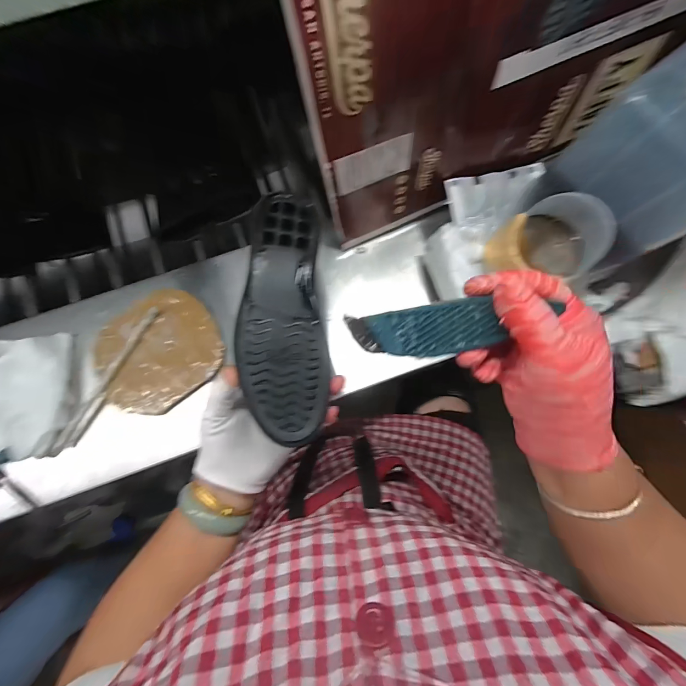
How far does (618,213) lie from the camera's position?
0.319 m

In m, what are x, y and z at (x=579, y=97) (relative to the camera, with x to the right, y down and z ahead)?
(0.260, -0.270, 0.356)

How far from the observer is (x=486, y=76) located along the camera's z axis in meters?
0.291

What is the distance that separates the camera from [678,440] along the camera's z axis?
0.736 metres

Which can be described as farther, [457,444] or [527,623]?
[457,444]

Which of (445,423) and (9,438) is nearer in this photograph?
(9,438)

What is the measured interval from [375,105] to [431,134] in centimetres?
7.9

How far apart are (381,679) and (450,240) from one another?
0.379 meters

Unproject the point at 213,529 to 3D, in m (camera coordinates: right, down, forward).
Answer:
(-0.115, 0.166, 0.288)

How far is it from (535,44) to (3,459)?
684 mm

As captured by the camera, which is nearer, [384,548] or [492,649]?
[492,649]

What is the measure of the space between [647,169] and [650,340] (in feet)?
0.682

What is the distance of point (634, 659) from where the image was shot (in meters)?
0.190

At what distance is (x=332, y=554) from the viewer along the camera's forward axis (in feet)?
0.782

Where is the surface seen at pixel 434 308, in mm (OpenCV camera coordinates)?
(62, -24, 218)

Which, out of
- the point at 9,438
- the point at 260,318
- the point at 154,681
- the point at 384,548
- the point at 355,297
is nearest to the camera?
the point at 154,681

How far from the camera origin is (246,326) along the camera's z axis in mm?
279

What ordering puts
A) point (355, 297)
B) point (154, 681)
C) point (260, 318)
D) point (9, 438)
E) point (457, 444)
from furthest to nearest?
point (355, 297) > point (457, 444) > point (9, 438) > point (260, 318) > point (154, 681)

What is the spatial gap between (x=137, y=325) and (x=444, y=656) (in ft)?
1.431

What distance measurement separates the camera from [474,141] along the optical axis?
35.7cm

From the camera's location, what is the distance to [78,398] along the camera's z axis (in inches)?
16.09

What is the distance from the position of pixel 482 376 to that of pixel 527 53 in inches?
11.59

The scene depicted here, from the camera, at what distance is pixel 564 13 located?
267mm
